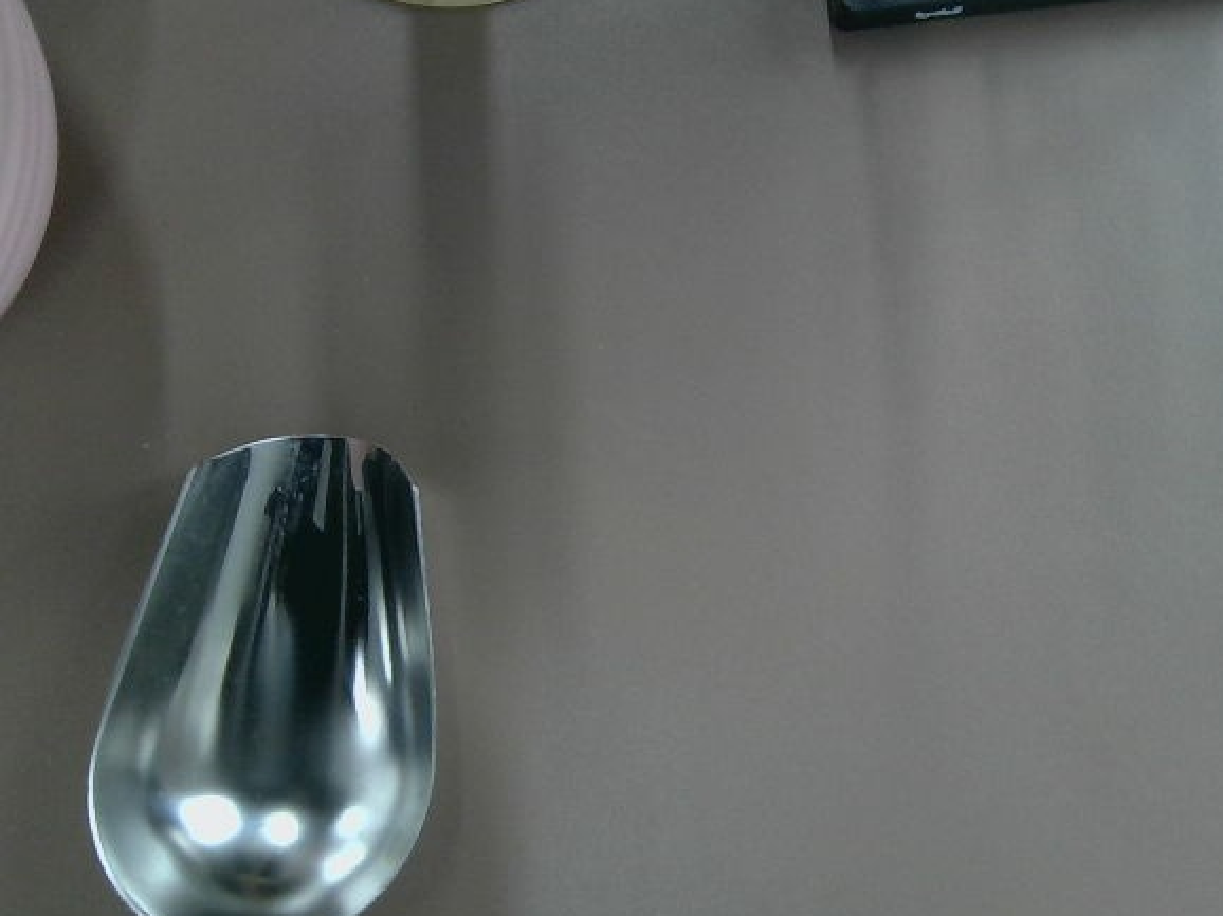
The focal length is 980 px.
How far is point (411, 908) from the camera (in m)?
0.32
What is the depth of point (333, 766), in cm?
28.3
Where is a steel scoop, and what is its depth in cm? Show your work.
Location: (265, 688)
Endpoints: (111, 688), (434, 688)
Size in the image = 434 - 111 = 323 px
Actual size ≈ 9.1 cm
Depth = focal length × actual size / size in the image = 980 × 9.1 / 323 = 27.6 cm
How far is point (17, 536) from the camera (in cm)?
31.3
